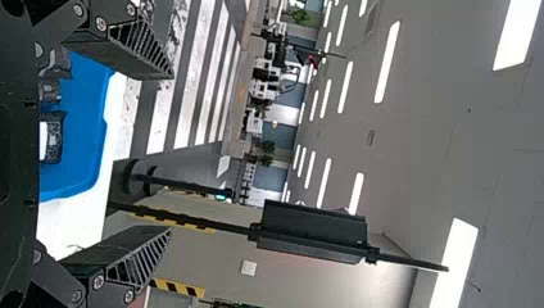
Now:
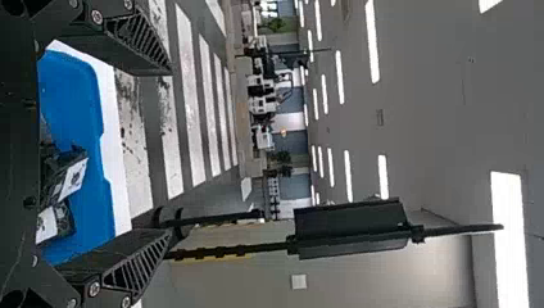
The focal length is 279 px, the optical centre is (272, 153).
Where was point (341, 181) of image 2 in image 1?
[316, 186]
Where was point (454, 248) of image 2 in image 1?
[400, 277]
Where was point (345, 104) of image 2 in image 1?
[342, 114]
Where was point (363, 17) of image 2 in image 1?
[385, 37]
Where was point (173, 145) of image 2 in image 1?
[166, 103]
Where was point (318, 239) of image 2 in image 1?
[280, 234]
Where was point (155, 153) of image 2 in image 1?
[146, 105]
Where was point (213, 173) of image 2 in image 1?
[196, 142]
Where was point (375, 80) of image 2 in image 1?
[377, 100]
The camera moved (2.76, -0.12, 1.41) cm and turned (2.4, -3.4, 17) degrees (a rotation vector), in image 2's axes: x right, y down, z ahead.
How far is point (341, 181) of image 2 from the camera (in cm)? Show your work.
Match in image 1: (316, 186)
Lens distortion: small
Without the rotation = (316, 186) rotated by (-2.4, 3.4, -17) degrees = (343, 181)
Parallax in x = 343 - 341 = 2 px, too small to triangulate
Estimated depth ≈ 732.9 cm
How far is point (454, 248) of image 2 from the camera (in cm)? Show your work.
Match in image 1: (400, 277)
Lens distortion: small
Without the rotation = (400, 277) rotated by (-2.4, 3.4, -17) degrees = (457, 248)
Parallax in x = 457 - 454 = 3 px, too small to triangulate
Estimated depth ≈ 244.1 cm
